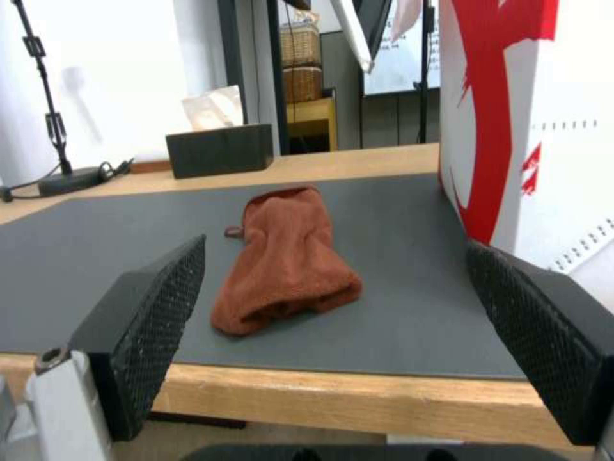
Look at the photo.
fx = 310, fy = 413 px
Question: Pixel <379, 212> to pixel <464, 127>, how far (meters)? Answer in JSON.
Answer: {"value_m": 0.159}

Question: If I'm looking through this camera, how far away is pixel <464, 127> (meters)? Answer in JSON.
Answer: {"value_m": 0.278}

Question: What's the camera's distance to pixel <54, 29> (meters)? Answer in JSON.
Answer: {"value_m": 0.896}

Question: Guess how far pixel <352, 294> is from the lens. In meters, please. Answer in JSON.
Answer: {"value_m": 0.254}

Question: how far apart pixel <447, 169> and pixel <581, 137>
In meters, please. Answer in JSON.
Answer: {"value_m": 0.162}

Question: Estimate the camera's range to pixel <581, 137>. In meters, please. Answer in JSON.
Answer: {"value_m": 0.179}

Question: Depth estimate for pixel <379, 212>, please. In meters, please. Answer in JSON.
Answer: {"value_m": 0.423}

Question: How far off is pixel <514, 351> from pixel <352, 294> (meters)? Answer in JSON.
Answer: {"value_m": 0.161}

